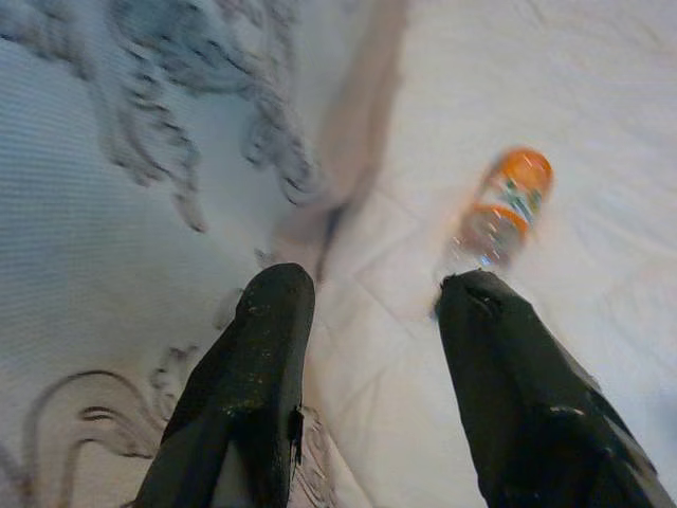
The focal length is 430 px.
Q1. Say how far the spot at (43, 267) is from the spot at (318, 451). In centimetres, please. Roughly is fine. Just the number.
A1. 19

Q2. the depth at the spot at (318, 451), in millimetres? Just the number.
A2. 252

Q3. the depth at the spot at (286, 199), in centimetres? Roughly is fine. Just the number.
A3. 28

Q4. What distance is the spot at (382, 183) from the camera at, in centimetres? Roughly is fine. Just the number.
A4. 44

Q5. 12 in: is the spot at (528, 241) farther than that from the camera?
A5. yes

